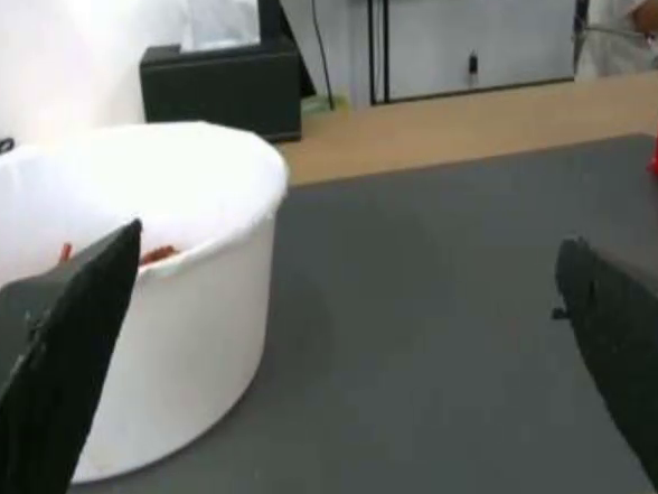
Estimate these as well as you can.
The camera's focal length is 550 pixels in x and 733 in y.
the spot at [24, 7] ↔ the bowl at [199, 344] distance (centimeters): 64.5
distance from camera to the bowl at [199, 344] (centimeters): 26.2
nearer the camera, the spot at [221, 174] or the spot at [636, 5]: spot at [221, 174]
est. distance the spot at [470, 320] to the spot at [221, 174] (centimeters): 19.1
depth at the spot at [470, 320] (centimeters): 36.8
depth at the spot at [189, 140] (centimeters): 40.3
